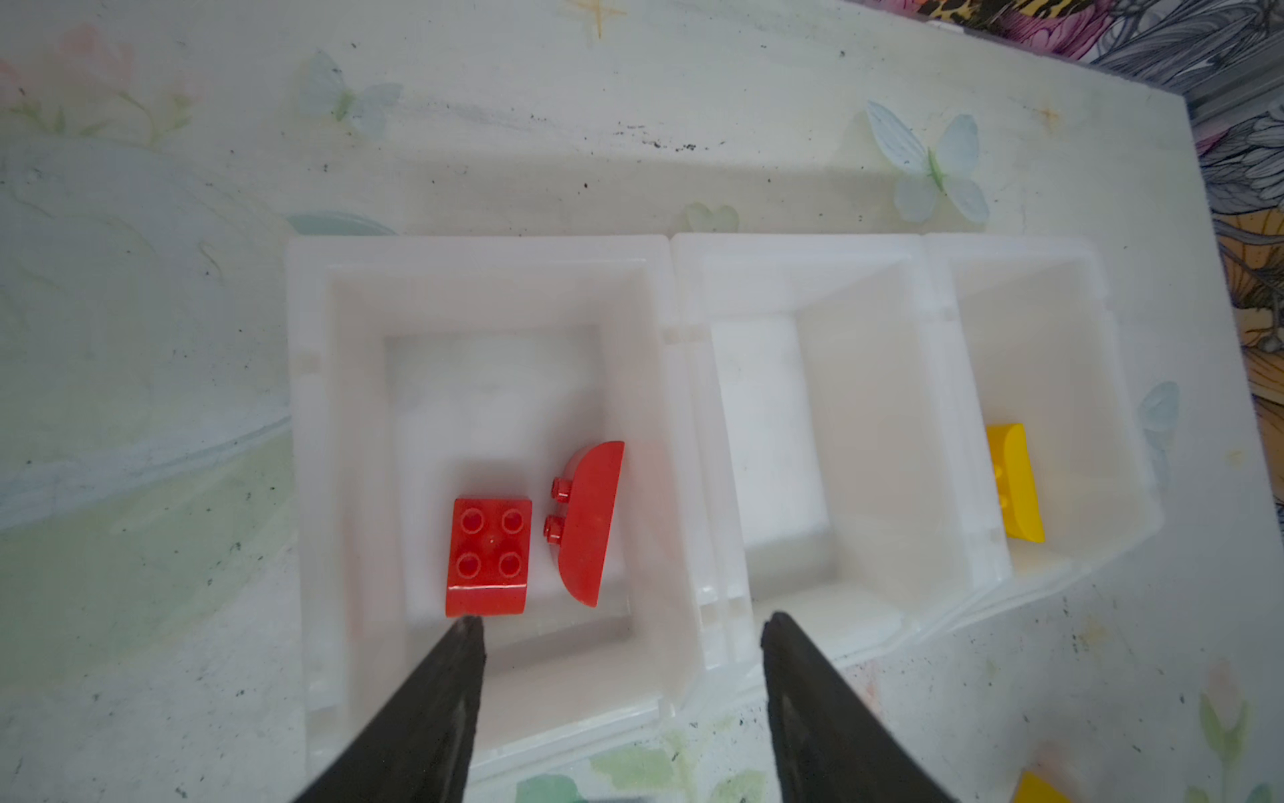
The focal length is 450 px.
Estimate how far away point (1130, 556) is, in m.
0.318
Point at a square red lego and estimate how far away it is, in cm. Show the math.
Position in the image: (490, 556)
Edge pixels: (485, 616), (492, 499)
Size in pixels = √((492 − 485)² + (616 − 499)²) = 117 px
Physical size ≈ 4.6 cm
Distance = focal length × physical size ÷ size in pixels = 450 × 4.6 ÷ 117 = 17.7 cm
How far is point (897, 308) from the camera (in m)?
0.200
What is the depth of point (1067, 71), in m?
0.377
